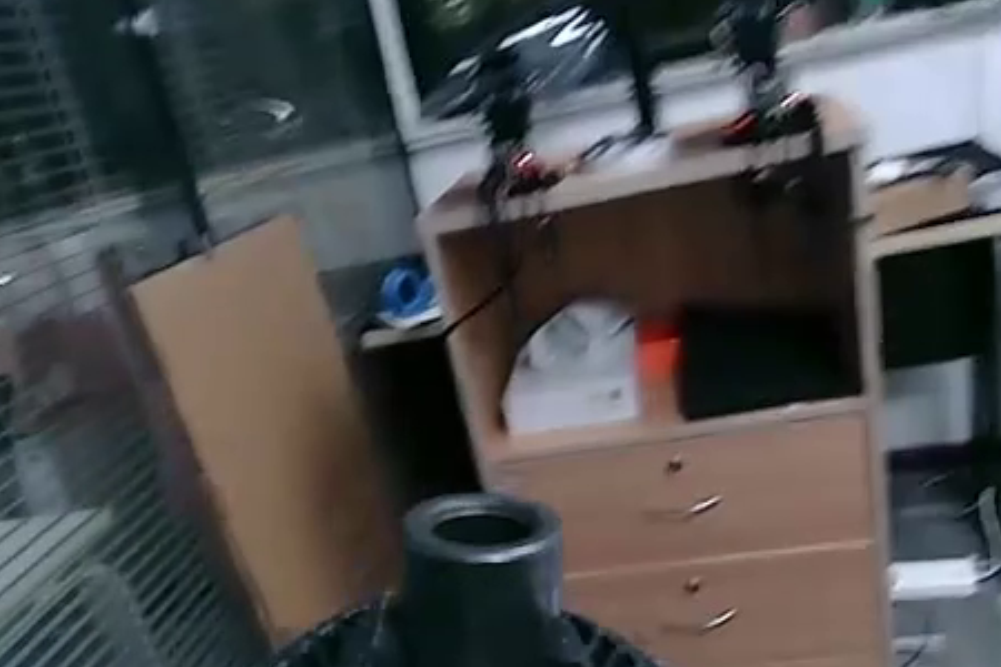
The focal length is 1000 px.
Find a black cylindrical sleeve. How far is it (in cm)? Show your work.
Location: (481, 621)
Edges: (405, 659), (550, 659)
Size in the image = 550 - 405 = 145 px
Physical size: about 1.9 cm
Depth = focal length * physical size / size in the image = 1000 * 1.9 / 145 = 13.1 cm
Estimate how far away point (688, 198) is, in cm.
171.1
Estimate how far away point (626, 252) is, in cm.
177.2
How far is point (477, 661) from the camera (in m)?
0.13
